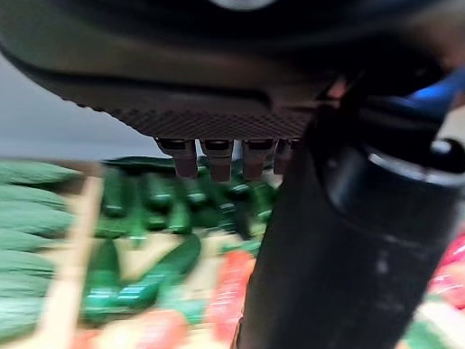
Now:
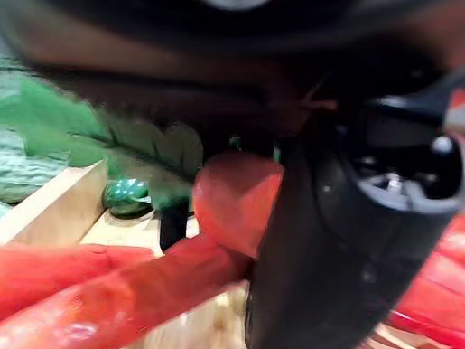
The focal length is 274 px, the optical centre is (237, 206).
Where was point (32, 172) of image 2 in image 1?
[24, 302]
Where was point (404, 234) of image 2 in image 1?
on the gripper
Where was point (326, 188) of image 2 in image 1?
on the gripper
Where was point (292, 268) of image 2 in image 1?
on the gripper
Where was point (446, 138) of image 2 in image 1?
on the gripper
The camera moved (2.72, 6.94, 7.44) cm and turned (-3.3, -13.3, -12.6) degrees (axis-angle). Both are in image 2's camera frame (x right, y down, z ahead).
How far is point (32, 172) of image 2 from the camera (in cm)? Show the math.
Same point in image 1: (24, 302)
Lens distortion: small
With the camera's turn undone = (24, 302) rotated by (3.3, 13.3, 12.6) degrees = (102, 238)
Shift in x = 102 - 32 = 70 px
Pixels from centre = 102 - 237 = -135 px
Depth = (focal length * move right - pixels from centre * move ahead) / shift = (274 * 2.72 - (-135) * 7.44) / 70 = (745.28 - (-1004.4)) / 70 = 1749.68 / 70 = 25.0 cm
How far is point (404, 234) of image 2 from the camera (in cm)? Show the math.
Same point in image 1: it moves with the camera, so can't triangulate
Estimated depth: about 4.6 cm
